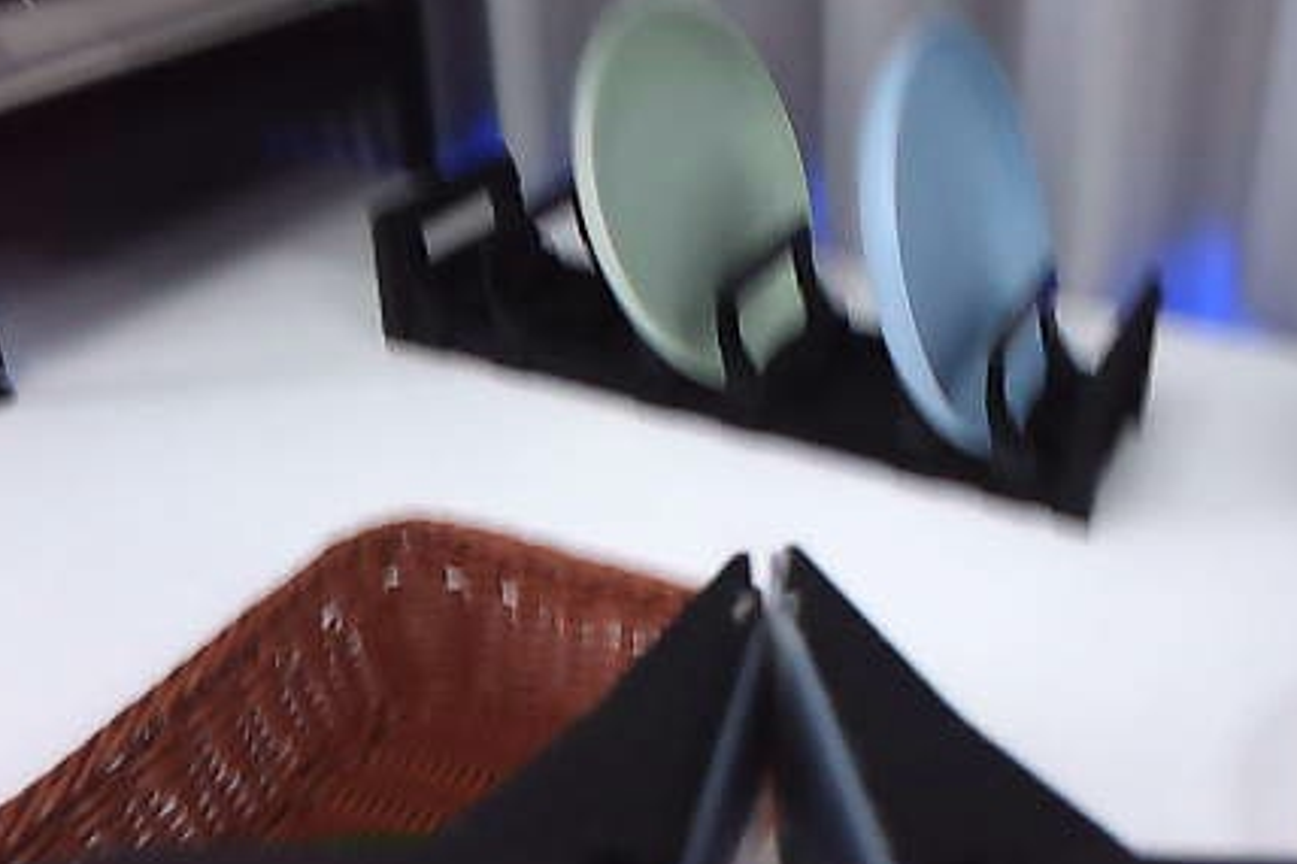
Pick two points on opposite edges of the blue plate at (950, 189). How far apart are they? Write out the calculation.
True span: about 16.8 cm
Edge pixels: (912, 30), (987, 374)
Apparent span = sqrt((987 - 912)^2 + (374 - 30)^2) = 352 px
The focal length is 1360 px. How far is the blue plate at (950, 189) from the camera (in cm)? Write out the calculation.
Depth = focal length * true span / apparent span = 1360 * 16.8 / 352 = 64.9 cm
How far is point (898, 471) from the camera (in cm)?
66.5
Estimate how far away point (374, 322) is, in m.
0.801
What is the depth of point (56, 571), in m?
0.573
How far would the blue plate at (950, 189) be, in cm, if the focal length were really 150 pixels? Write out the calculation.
Depth = focal length * true span / apparent span = 150 * 16.8 / 352 = 7.2 cm
